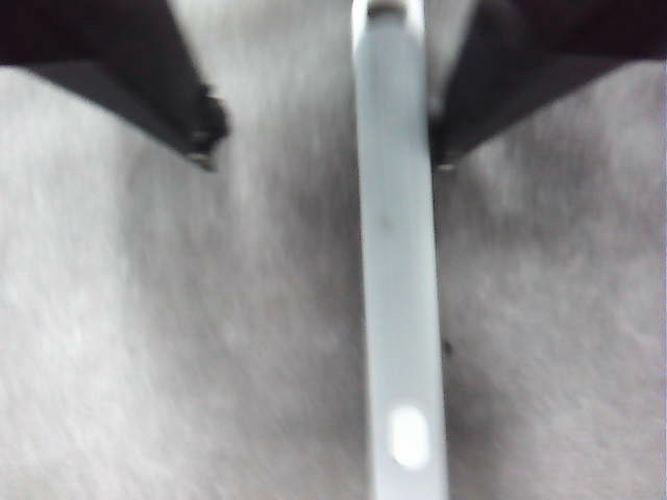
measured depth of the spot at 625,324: 13 centimeters
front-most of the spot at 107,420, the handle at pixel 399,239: the handle at pixel 399,239
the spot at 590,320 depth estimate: 14 centimeters
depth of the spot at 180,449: 15 centimeters
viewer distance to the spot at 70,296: 15 centimeters
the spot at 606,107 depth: 13 centimeters
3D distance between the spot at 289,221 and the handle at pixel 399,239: 4 centimeters
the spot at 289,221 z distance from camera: 14 centimeters
